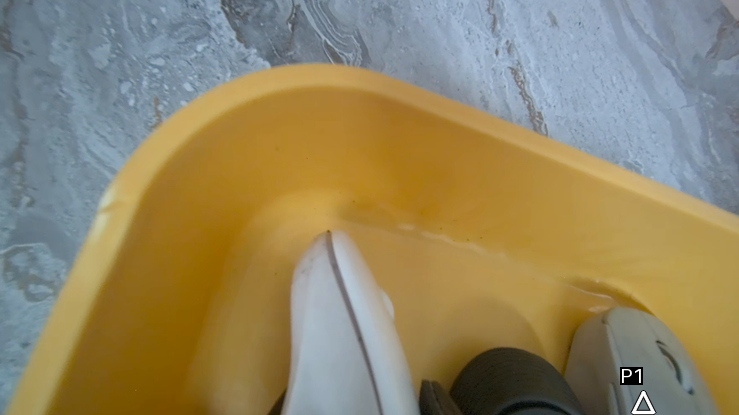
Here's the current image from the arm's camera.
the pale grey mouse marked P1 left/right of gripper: Right
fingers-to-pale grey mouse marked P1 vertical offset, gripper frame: Down by 10 mm
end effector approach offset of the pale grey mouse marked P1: 6 mm
